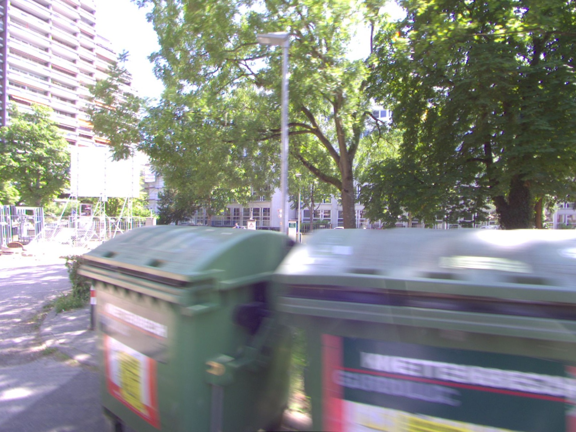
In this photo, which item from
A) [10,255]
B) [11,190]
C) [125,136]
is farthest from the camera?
[11,190]

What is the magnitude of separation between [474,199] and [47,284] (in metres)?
14.7

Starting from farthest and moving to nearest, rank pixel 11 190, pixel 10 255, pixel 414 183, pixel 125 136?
pixel 11 190, pixel 10 255, pixel 414 183, pixel 125 136

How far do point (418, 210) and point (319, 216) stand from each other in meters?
44.6

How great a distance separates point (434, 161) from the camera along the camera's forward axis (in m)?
15.6

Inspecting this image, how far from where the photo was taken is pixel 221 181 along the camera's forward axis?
18369 mm

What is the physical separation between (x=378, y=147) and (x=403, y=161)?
11.6 feet

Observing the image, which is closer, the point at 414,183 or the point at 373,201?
the point at 414,183

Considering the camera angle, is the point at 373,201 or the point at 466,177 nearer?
the point at 466,177

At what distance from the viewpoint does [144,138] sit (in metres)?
9.17

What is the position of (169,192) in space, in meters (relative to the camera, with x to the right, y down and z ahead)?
(-17.19, -3.25, 51.47)

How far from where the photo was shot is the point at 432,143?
16.5 m

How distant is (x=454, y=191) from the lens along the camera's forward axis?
1348cm

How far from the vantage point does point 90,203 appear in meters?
46.7

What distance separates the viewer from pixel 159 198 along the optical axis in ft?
203

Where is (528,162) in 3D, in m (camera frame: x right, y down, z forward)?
(9.76, -2.09, 14.27)

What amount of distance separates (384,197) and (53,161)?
3046 centimetres

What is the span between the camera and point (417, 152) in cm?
1599

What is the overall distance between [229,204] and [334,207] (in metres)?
16.9

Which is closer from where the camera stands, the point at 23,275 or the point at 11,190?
the point at 23,275

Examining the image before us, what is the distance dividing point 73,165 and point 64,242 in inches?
241

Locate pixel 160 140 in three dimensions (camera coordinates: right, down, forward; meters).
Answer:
(-3.66, -2.09, 10.24)

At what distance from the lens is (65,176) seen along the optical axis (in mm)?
30947
